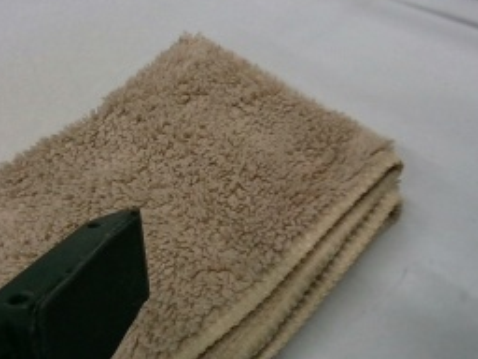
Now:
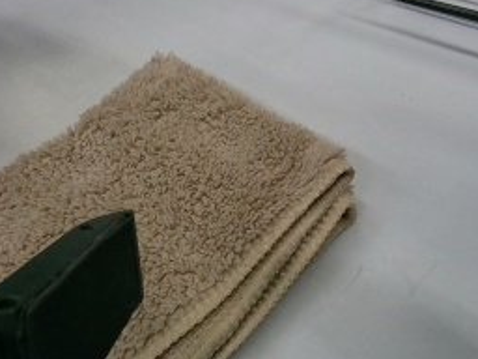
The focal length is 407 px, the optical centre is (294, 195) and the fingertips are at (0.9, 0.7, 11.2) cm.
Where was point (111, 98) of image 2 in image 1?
[136, 80]
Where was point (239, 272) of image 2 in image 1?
[279, 271]
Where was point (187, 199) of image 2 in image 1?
[220, 190]
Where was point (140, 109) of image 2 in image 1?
[168, 92]
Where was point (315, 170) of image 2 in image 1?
[361, 163]
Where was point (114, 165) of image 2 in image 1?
[141, 152]
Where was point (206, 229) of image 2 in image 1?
[242, 223]
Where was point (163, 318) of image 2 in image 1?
[197, 320]
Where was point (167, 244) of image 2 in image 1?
[199, 238]
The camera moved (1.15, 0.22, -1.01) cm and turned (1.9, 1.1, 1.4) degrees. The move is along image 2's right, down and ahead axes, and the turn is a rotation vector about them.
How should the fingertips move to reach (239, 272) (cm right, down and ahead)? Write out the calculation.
Match in image 1: (279, 271)
Lens distortion: small
Corrected for the turn = (279, 271) rotated by (-1.9, -1.1, -1.4) degrees = (273, 286)
Parallax in x = 273 - 239 = 34 px
Pixels from centre = 273 - 294 = -21 px
Depth = (focal length · move right - pixels from centre · move ahead) / parallax = (407 · 1.15 - (-21) · (-1.01)) / 34 = (468.05 - 21.21) / 34 = 446.84 / 34 = 13.1 cm
Right of the camera = (x - centre x) · depth / focal length = (239 - 294) · 13.1 / 407 = -1.8 cm
Down from the camera = (y - centre y) · depth / focal length = (272 - 195) · 13.1 / 407 = 2.5 cm
From the fingertips = (right, down, depth) - fingertips = (-1.8, 2.5, 13.1) - (0.9, 0.7, 11.2) = (-2.7, 1.8, 1.9) cm
Between the fingers? no
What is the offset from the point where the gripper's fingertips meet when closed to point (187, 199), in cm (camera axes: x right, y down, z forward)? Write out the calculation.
Match in image 1: (220, 190)
Lens distortion: small
Corrected for the turn = (220, 190) rotated by (-1.9, -1.1, -1.4) degrees = (212, 205)
Parallax in x = 212 - 187 = 25 px
Pixels from centre = 212 - 294 = -82 px
Depth = (focal length · move right - pixels from centre · move ahead) / parallax = (407 · 1.15 - (-82) · (-1.01)) / 25 = (468.05 - 82.82) / 25 = 385.23 / 25 = 15.4 cm
Right of the camera = (x - centre x) · depth / focal length = (187 - 294) · 15.4 / 407 = -4.0 cm
Down from the camera = (y - centre y) · depth / focal length = (199 - 195) · 15.4 / 407 = 0.2 cm
From the fingertips = (right, down, depth) - fingertips = (-4.0, 0.2, 15.4) - (0.9, 0.7, 11.2) = (-4.9, -0.5, 4.2) cm
Between the fingers? no
